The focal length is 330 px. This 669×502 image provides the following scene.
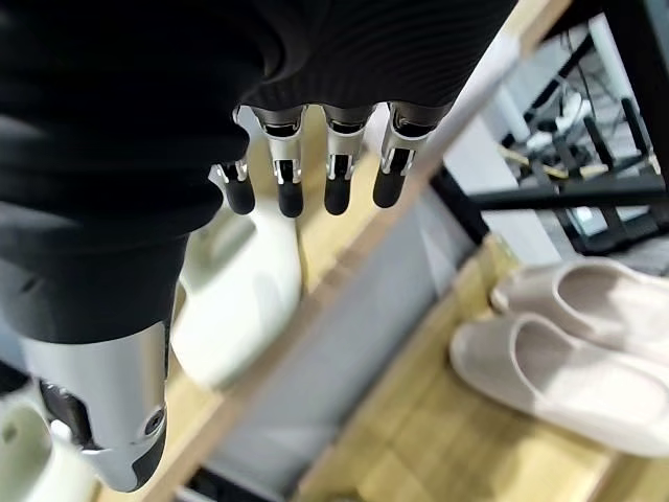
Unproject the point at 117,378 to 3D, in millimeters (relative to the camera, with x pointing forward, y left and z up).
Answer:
(67, 41, -22)

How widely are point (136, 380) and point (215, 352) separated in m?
0.152

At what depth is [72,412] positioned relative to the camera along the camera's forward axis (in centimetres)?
6.7

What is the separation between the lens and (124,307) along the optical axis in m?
0.061

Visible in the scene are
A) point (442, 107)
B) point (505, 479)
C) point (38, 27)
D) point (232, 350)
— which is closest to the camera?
point (38, 27)

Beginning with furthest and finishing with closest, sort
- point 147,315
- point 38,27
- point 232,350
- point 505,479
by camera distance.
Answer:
1. point 505,479
2. point 232,350
3. point 147,315
4. point 38,27

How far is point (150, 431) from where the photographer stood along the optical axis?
7.9 centimetres

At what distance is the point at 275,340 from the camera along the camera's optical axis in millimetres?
218

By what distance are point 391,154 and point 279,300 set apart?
12.0 cm

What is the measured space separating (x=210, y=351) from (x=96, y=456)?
14.6 centimetres

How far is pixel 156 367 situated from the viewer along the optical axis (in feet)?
0.241

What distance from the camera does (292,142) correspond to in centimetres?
14.0

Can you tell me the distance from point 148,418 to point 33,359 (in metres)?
0.027

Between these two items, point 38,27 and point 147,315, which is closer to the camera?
point 38,27

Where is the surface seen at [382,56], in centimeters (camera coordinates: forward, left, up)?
(6.9, -1.3, 4.4)

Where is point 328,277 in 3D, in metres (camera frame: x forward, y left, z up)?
(0.221, -0.007, -0.007)

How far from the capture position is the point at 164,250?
6.1 centimetres

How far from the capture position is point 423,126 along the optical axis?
4.39 inches

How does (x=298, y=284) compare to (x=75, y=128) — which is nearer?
(x=75, y=128)

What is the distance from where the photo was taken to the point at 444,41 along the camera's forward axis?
67 mm
